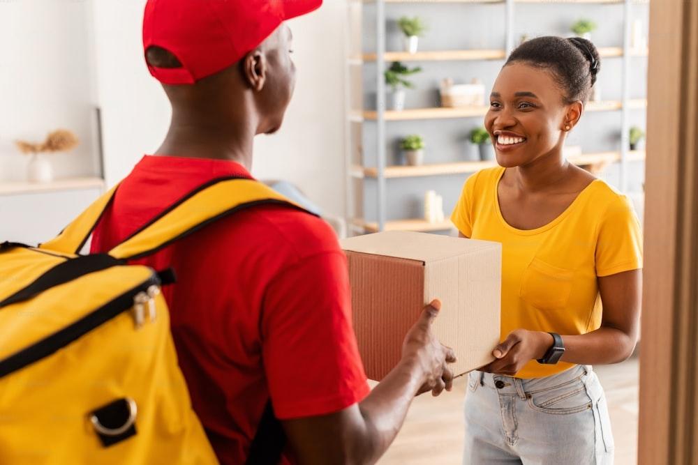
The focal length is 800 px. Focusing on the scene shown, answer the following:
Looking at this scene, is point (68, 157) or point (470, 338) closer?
point (470, 338)

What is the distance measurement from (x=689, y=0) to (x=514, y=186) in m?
0.80

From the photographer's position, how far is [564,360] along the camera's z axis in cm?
141

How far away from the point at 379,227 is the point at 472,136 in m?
0.93

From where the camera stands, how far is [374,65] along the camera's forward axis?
5.04 metres

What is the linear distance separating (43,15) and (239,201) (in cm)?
421

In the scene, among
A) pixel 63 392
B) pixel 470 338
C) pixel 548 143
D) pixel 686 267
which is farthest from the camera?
pixel 548 143

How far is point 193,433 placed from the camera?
803 mm

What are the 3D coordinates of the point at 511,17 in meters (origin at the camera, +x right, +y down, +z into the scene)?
(1.04, -1.38, 5.14)

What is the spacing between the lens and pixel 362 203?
17.3ft

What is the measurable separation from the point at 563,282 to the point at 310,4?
75 cm

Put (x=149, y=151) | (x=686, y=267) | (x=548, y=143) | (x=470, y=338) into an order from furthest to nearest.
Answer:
1. (x=149, y=151)
2. (x=548, y=143)
3. (x=470, y=338)
4. (x=686, y=267)

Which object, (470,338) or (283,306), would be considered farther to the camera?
(470,338)

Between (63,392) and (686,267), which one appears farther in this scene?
(686,267)

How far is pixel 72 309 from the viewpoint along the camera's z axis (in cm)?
74

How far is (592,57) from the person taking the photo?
162 centimetres

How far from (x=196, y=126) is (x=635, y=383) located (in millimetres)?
3559

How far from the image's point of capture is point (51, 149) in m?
4.42

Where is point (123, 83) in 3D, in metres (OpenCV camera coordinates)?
(-1.30, -0.86, 4.62)

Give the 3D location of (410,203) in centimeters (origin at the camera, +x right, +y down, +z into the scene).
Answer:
(41, -20, 537)

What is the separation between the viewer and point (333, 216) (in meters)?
5.16

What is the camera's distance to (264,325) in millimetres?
818

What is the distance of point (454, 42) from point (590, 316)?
4069 millimetres
